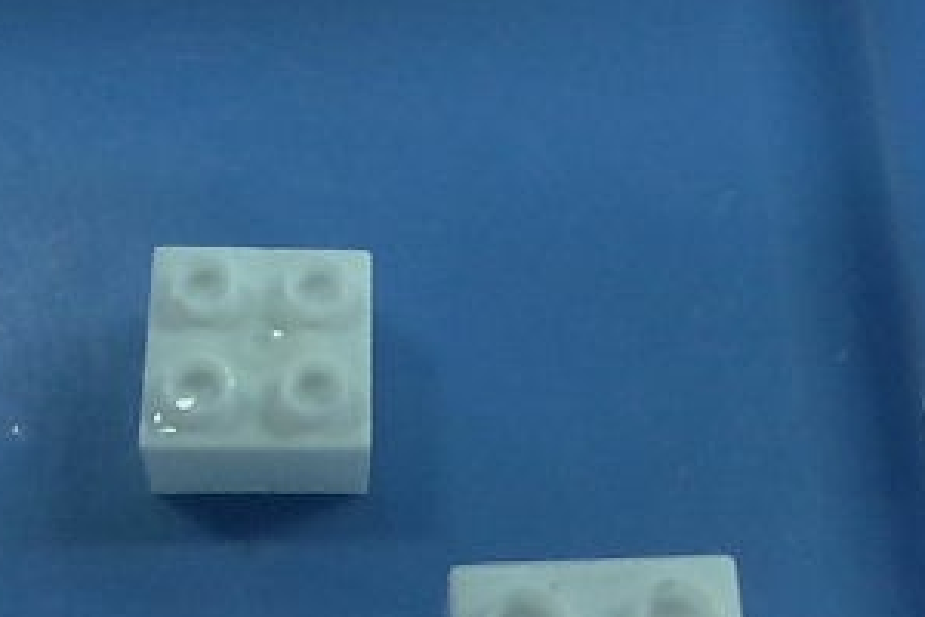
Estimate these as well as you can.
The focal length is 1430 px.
- Width across the block at (x=260, y=331), please. (in centimetres)
- 3.1cm
- For this image, determine the depth of the block at (x=260, y=331).
A: 42.0cm
B: 9.8cm
C: 20.2cm
D: 87.3cm
- C
